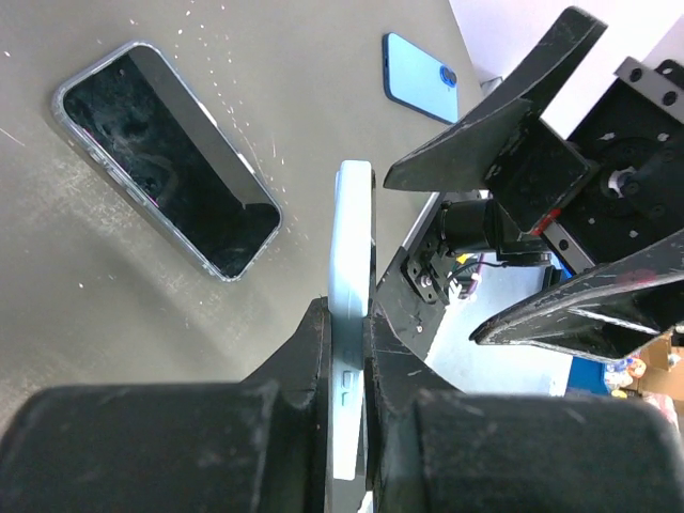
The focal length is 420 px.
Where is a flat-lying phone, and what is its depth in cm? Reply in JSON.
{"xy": [166, 155], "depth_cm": 25.7}
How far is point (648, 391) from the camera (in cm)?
347.0
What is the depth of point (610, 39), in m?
0.544
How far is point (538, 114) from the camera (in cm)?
21.6
